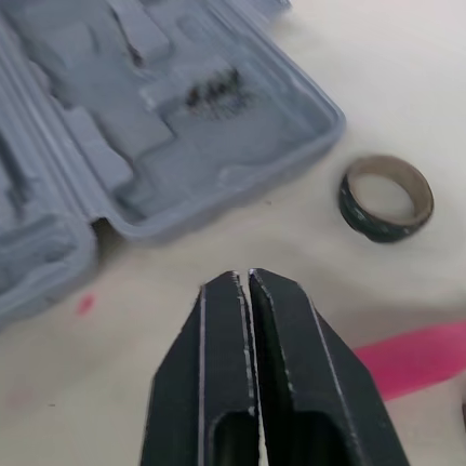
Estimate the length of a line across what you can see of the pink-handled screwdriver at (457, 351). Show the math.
True size ≈ 1.8 cm
Opposite edges: (449, 324), (464, 370)
Size in pixels = √((464 - 449)² + (370 - 324)²) = 48 px
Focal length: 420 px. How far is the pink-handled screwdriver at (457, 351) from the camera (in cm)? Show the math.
Depth = focal length · true size / size in pixels = 420 · 1.8 / 48 = 15.8 cm
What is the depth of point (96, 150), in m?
0.204
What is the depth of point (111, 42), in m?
0.244
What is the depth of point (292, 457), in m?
0.060
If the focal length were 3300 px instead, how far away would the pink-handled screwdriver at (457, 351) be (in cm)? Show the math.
Depth = focal length · true size / size in pixels = 3300 · 1.8 / 48 = 123.8 cm
